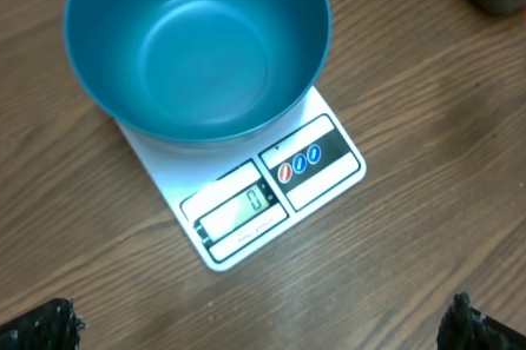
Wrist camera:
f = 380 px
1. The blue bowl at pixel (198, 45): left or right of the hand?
left
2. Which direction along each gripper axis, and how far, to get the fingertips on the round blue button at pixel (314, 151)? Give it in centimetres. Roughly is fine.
4 cm right, then 4 cm down, then 22 cm forward
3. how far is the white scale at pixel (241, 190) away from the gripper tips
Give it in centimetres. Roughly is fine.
21 cm
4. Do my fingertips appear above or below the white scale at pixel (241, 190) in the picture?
below
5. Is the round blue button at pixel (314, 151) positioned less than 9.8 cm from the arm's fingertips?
no
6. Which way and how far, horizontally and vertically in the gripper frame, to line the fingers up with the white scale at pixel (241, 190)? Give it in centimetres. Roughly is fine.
2 cm left, then 6 cm down
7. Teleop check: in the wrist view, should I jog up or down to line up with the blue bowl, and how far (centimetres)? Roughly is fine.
4 cm up
